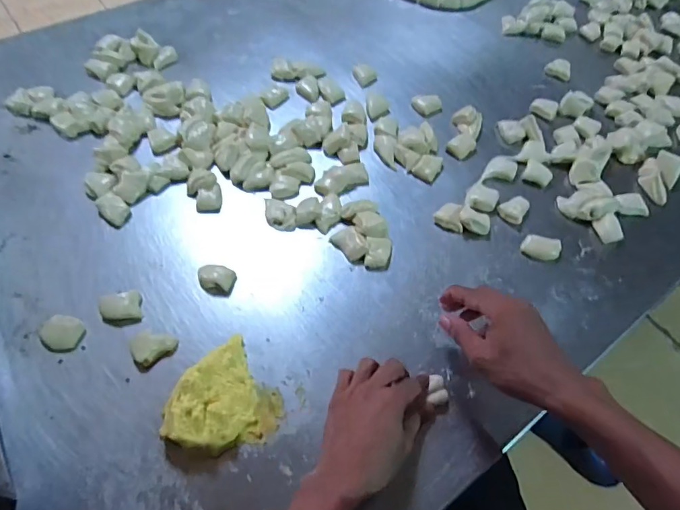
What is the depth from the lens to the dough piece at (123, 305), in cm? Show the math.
Opposite edges: (99, 305), (141, 305)
Physical size parallel to the image plane: about 4.9 cm
Size in the image = 141 - 99 = 42 px
Focal length: about 450 px
Distance = focal length * physical size / size in the image = 450 * 4.9 / 42 = 52.5 cm
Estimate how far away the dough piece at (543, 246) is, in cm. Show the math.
Opposite edges: (520, 244), (561, 252)
Physical size parallel to the image plane: about 5.5 cm
Size in the image = sqrt((561 - 520)^2 + (252 - 244)^2) = 42 px
Distance = focal length * physical size / size in the image = 450 * 5.5 / 42 = 58.9 cm
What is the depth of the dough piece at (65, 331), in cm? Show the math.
Opposite edges: (39, 333), (85, 333)
Physical size parallel to the image plane: about 5.2 cm
Size in the image = 85 - 39 = 46 px
Distance = focal length * physical size / size in the image = 450 * 5.2 / 46 = 50.9 cm
